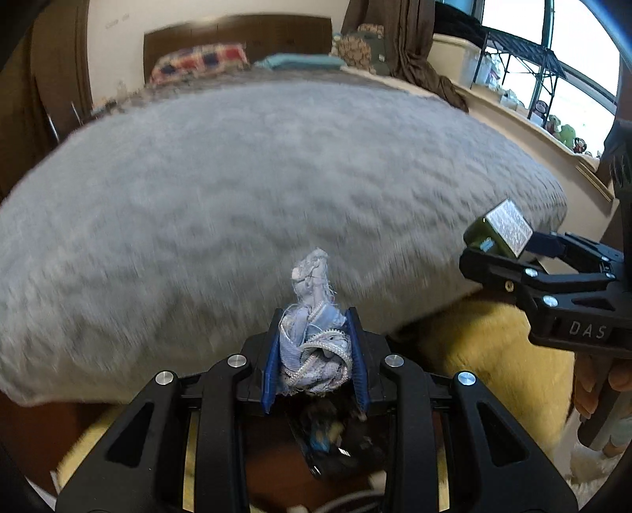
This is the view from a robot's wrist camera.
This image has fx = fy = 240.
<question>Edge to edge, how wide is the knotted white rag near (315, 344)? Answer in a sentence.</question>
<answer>The width of the knotted white rag near (315, 344) is 1.1in.</answer>
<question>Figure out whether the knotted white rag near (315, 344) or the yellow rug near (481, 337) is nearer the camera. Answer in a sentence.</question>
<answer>Of the knotted white rag near (315, 344) and the yellow rug near (481, 337), the one nearer the lens is the knotted white rag.</answer>
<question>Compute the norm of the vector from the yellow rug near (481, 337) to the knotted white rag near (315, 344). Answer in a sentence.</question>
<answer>The distance from the yellow rug near (481, 337) to the knotted white rag near (315, 344) is 16.7in.</answer>
